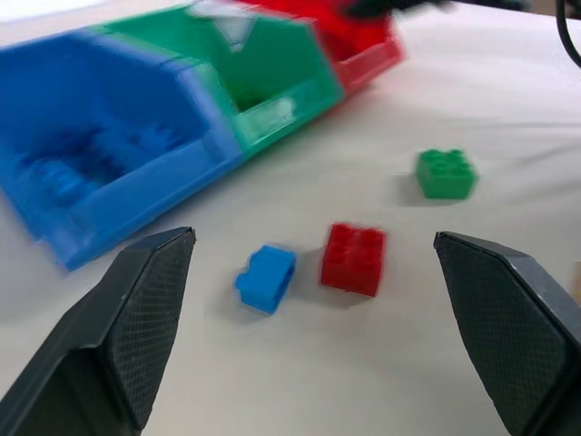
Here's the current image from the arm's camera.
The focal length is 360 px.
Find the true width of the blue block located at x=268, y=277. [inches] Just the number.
1.0
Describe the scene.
A gripper with two dark, textured fingers is over a whitish surface where small blue, red and green toy bricks lie. Behind them is a row of blue, green and red bins, and the blue one has more blue pieces inside.
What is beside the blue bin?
A green bin is right next to the blue bin.
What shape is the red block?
It is a boxy, roughly rectangular block with round studs on top.
